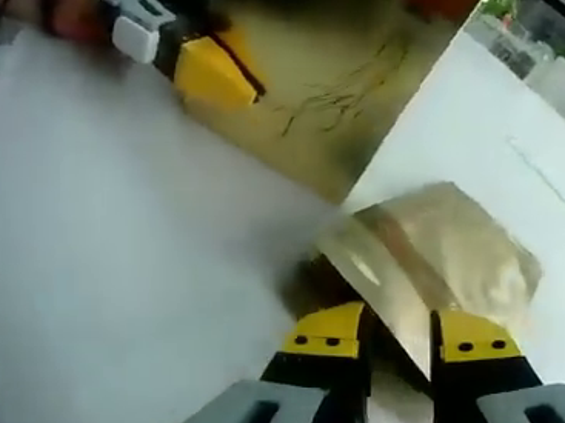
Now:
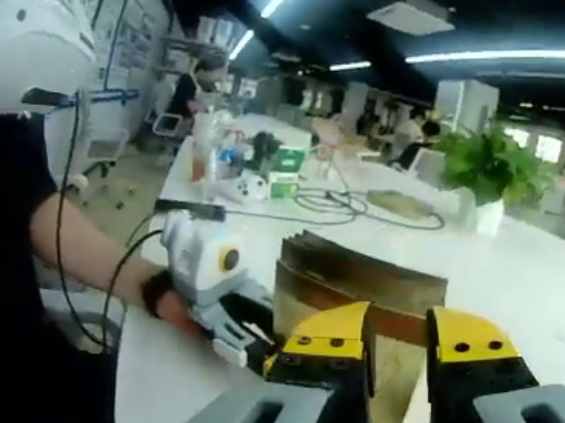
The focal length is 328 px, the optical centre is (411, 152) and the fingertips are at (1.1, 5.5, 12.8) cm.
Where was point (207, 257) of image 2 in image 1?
out of view
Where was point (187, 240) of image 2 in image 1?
out of view
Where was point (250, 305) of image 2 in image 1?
out of view
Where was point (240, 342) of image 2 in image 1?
[155, 19]
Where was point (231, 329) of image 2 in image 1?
[146, 4]
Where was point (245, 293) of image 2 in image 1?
out of view
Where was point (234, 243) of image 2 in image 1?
out of view
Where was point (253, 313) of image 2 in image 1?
out of view
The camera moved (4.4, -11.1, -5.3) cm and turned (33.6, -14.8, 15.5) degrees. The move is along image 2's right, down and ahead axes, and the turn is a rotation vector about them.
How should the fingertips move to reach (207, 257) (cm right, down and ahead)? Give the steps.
Match in image 1: out of view, so can't triangulate
Estimated depth ≈ 23.4 cm
Right of the camera ≈ -17.8 cm
Down from the camera ≈ 9.2 cm
From the fingertips = (right, down, depth) − fingertips = (-17.8, 9.2, 23.4) − (1.1, 5.5, 12.8) = (-18.9, 3.7, 10.6) cm
Between the fingers? no
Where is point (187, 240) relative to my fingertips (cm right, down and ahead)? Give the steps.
Match in image 1: out of view, so can't triangulate
Estimated depth ≈ 23.5 cm
Right of the camera ≈ -20.1 cm
Down from the camera ≈ 7.9 cm
From the fingertips = (right, down, depth) − fingertips = (-20.1, 7.9, 23.5) − (1.1, 5.5, 12.8) = (-21.2, 2.4, 10.7) cm
Between the fingers? no
